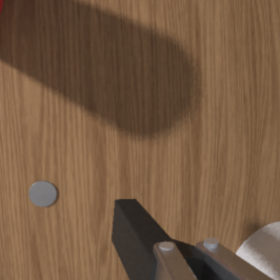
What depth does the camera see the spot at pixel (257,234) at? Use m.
It's about 0.303m away.
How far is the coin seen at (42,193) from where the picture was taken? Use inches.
About 9.9in from the camera.
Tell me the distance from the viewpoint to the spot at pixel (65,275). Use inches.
10.8in from the camera.
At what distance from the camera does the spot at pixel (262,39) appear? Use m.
Approximately 0.270m.
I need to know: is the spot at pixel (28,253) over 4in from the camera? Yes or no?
Yes.
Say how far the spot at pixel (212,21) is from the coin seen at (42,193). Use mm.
Close to 171mm.
